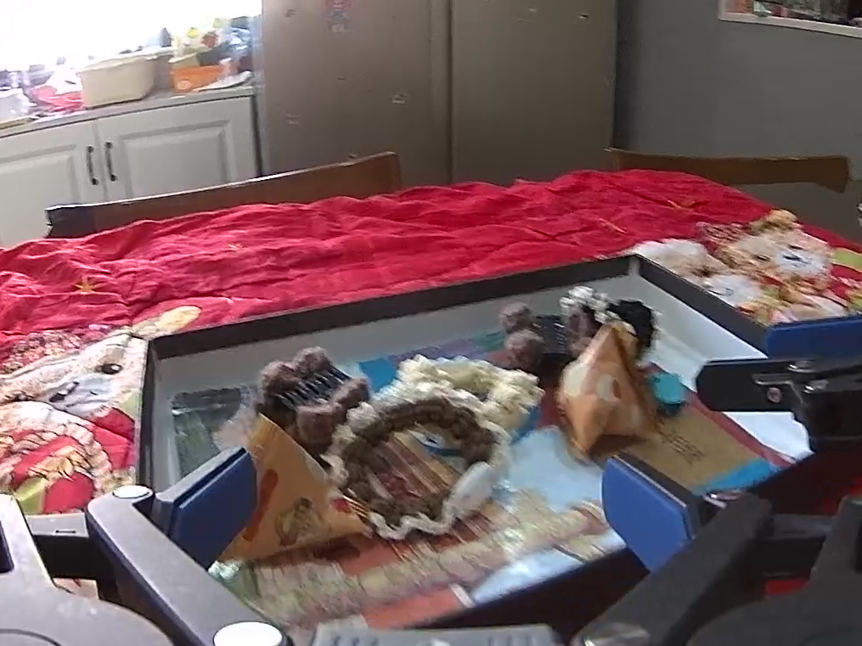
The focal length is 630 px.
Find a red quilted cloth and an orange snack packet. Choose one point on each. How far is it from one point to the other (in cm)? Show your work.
Red quilted cloth: at (228, 266), depth ≈ 49.8 cm
Orange snack packet: at (600, 396), depth ≈ 27.3 cm
Gap across the image ≈ 25.4 cm
Depth gap = 49.8 - 27.3 = 22.5 cm
Straight-line distance = sqrt(gap across the image^2 + depth gap^2) = sqrt(25.4^2 + 22.5^2) = 33.9 cm
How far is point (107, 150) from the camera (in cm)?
157.3
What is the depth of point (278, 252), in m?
0.52
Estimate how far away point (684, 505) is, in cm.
10.4
